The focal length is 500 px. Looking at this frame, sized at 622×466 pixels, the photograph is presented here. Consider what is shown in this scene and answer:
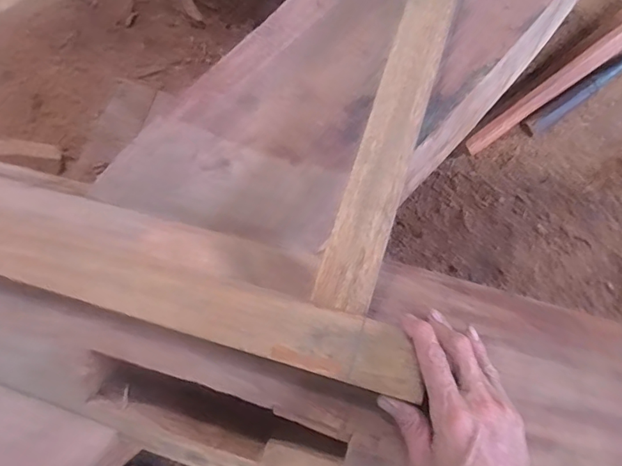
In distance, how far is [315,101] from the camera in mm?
534

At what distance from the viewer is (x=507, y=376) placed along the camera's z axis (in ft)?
1.372

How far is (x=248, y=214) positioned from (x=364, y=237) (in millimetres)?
140

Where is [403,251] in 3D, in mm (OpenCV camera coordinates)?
(152, 31, 805)

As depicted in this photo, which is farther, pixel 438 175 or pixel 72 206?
pixel 438 175

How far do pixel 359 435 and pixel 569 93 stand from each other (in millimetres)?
689

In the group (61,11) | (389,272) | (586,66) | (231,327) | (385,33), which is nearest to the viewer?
(231,327)

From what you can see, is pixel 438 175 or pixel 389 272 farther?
pixel 438 175

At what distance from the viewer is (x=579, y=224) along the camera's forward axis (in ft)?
2.594

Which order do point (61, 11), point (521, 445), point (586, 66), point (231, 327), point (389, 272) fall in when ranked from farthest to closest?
point (61, 11)
point (586, 66)
point (389, 272)
point (231, 327)
point (521, 445)

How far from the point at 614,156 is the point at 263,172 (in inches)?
24.71

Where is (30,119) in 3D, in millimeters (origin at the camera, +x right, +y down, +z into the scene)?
(-489, -198, 921)

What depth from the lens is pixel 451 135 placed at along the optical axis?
59.4 centimetres

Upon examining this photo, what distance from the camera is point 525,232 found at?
0.797 m

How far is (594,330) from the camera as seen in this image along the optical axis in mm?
474

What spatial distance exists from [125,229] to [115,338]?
110 millimetres

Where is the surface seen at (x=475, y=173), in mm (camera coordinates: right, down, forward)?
(280, -101, 826)

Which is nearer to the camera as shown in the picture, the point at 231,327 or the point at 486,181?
the point at 231,327

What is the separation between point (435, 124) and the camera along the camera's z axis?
1.688 feet

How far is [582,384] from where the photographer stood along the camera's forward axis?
409mm

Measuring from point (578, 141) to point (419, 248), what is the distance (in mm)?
329

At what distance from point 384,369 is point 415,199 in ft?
1.542

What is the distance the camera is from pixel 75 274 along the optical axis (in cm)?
44.8
